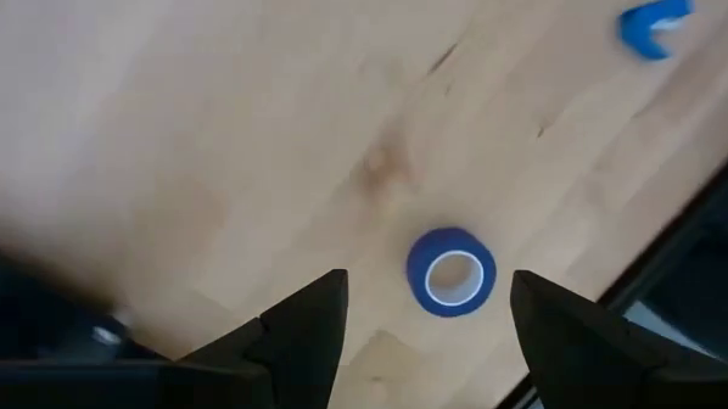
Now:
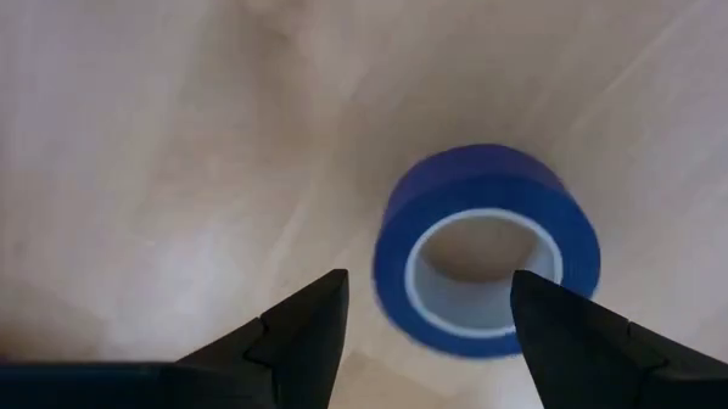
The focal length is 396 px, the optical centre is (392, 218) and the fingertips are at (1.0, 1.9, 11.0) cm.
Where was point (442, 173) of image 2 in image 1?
[435, 238]
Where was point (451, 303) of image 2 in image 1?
[441, 292]
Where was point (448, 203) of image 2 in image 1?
[440, 249]
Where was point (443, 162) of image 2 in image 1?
[435, 234]
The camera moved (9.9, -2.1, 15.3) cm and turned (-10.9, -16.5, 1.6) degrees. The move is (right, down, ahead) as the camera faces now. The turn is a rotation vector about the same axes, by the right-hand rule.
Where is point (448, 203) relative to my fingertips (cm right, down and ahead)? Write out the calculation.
In image 1: (440, 249)
Lens distortion: small
Without the rotation = (440, 249) rotated by (10.9, 16.5, -1.6) degrees = (564, 169)
Parallax in x = 564 - 448 = 116 px
Pixels from centre = 564 - 392 = 172 px
Depth = (focal length × move right - pixels from centre × move ahead) / parallax = (396 × 9.9 - 172 × 15.3) / 116 = (3920.4 - 2631.6) / 116 = 1288.8 / 116 = 11.1 cm
Right of the camera = (x - centre x) × depth / focal length = (448 - 392) × 11.1 / 396 = 1.6 cm
Down from the camera = (y - centre y) × depth / focal length = (203 - 218) × 11.1 / 396 = -0.4 cm
Offset = (right, down, depth) - fingertips = (1.6, -0.4, 11.1) - (1.0, 1.9, 11.0) = (0.6, -2.3, 0.1) cm
Between the fingers? no
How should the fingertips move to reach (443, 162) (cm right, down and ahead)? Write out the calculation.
In image 1: (435, 234)
Lens distortion: small
Without the rotation = (435, 234) rotated by (10.9, 16.5, -1.6) degrees = (559, 153)
Parallax in x = 559 - 443 = 116 px
Pixels from centre = 559 - 392 = 167 px
Depth = (focal length × move right - pixels from centre × move ahead) / parallax = (396 × 9.9 - 167 × 15.3) / 116 = (3920.4 - 2555.1) / 116 = 1365.3 / 116 = 11.8 cm
Right of the camera = (x - centre x) × depth / focal length = (443 - 392) × 11.8 / 396 = 1.5 cm
Down from the camera = (y - centre y) × depth / focal length = (162 - 218) × 11.8 / 396 = -1.7 cm
Offset = (right, down, depth) - fingertips = (1.5, -1.7, 11.8) - (1.0, 1.9, 11.0) = (0.5, -3.6, 0.8) cm
Between the fingers? no
